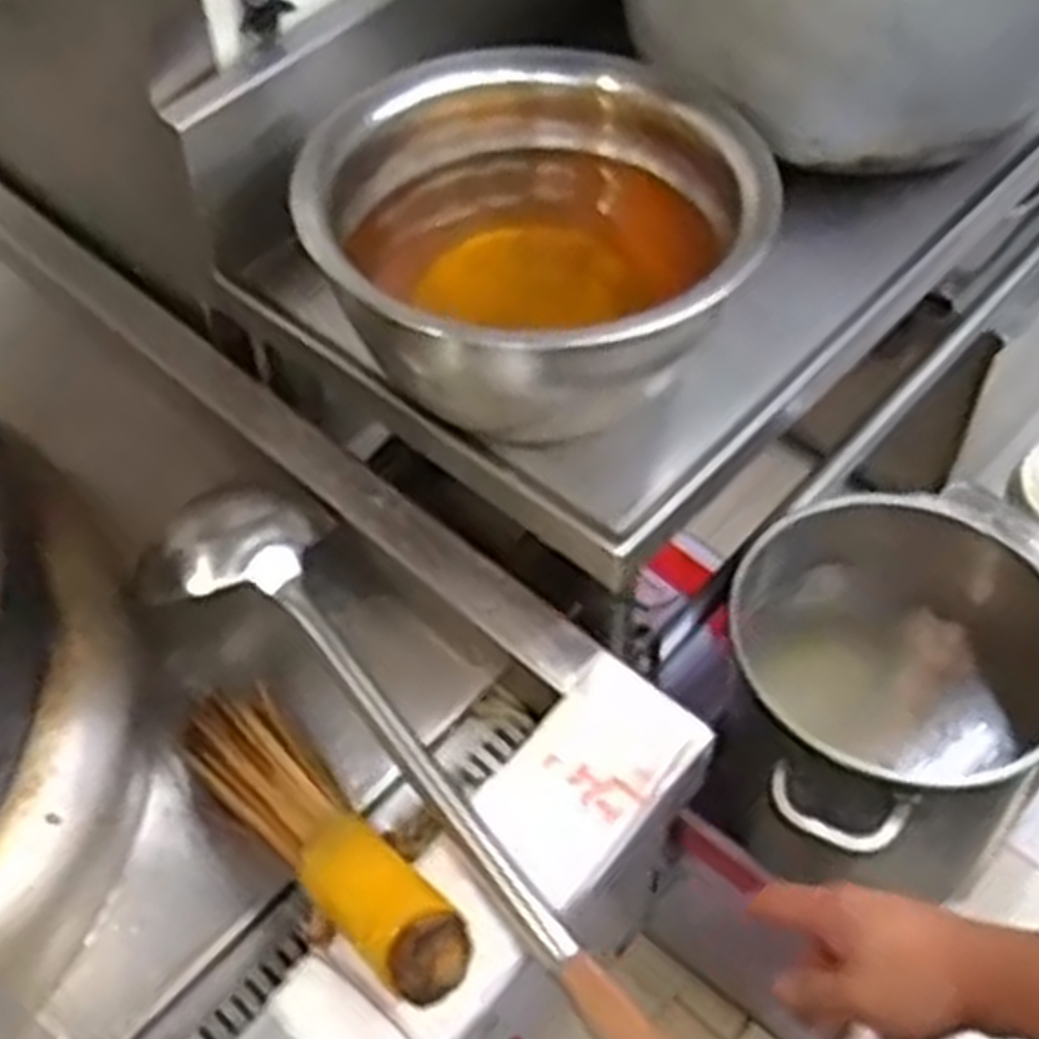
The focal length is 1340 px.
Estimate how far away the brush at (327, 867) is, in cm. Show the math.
Edges: (201, 703), (455, 989)
True size across the view ≈ 22.7 cm
Size in pixels = √((455 − 201)² + (989 − 703)²) = 383 px
Depth = focal length × true size / size in pixels = 1340 × 22.7 / 383 = 79.4 cm
